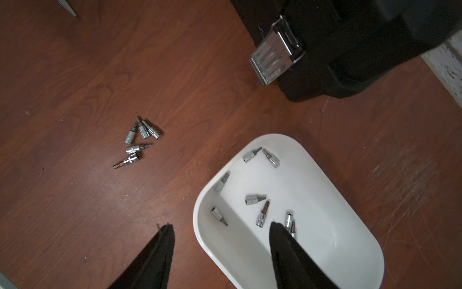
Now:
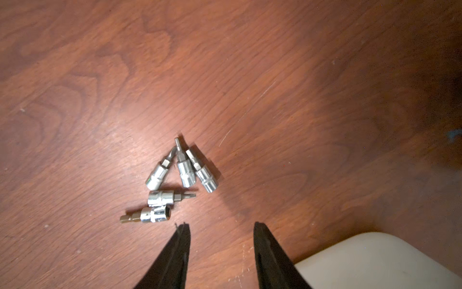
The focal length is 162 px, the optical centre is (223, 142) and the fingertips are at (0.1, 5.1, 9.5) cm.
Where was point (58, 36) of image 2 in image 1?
[78, 84]
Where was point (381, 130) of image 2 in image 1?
[236, 92]
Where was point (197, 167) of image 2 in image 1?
[148, 127]
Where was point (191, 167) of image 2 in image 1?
[145, 128]
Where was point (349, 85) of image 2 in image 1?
[213, 76]
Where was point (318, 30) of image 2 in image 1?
[191, 57]
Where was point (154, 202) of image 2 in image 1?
[130, 151]
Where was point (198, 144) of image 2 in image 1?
[148, 118]
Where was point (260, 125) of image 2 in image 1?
[176, 102]
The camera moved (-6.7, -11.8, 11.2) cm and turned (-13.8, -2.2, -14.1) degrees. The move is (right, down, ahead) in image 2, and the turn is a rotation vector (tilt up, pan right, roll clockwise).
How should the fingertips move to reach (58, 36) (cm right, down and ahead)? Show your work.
Match in image 1: (78, 84)
Lens distortion: small, but non-square pixels can throw off triangulation
Estimated depth ≈ 9.8 cm
Right of the camera ≈ -10.1 cm
Down from the camera ≈ -6.0 cm
Offset = (right, down, depth) − fingertips = (-10.1, -6.0, 9.8) − (0.1, 5.1, 9.5) = (-10.2, -11.1, 0.3) cm
Between the fingers? no
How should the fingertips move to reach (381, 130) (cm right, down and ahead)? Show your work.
Match in image 1: (236, 92)
Lens distortion: small
With the camera's turn undone = (236, 92) rotated by (13.8, 2.2, 14.1) degrees = (262, 51)
Shift in x = 262 − 381 = -119 px
Pixels from centre = 262 − 223 = 39 px
Depth = (focal length × move right − pixels from centre × move ahead) ÷ shift = (162 × (-6.7) − 39 × 11.2) ÷ (-119) = (-1085.4 − 436.8) ÷ (-119) = -1522.2 ÷ (-119) = 12.8 cm
Right of the camera = (x − centre x) × depth ÷ focal length = (381 − 223) × 12.8 ÷ 162 = 12.5 cm
Down from the camera = (y − centre y) × depth ÷ focal length = (130 − 142) × 12.8 ÷ 162 = -0.9 cm
Offset = (right, down, depth) − fingertips = (12.5, -0.9, 12.8) − (0.1, 5.1, 9.5) = (12.4, -6.0, 3.3) cm
Between the fingers? no
